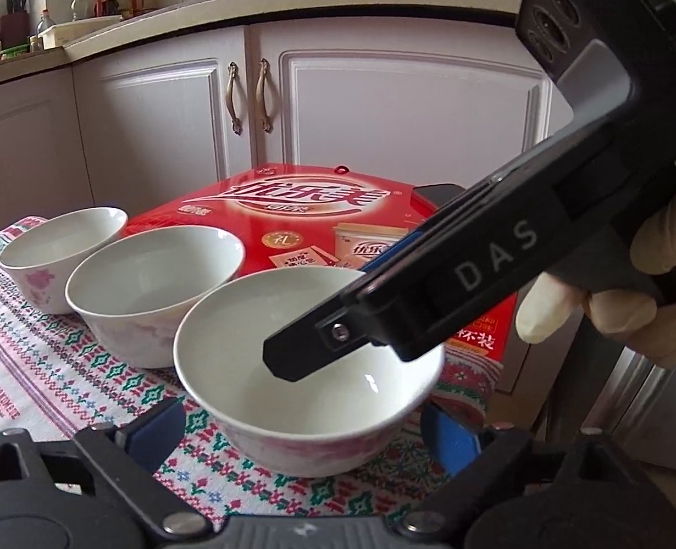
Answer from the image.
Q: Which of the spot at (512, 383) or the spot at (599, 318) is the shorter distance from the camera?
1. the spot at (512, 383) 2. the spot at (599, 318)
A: 2
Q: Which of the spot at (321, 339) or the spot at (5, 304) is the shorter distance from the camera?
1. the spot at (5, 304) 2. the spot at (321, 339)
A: 2
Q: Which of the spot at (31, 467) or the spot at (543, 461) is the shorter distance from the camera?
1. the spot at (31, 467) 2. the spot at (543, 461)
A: 1
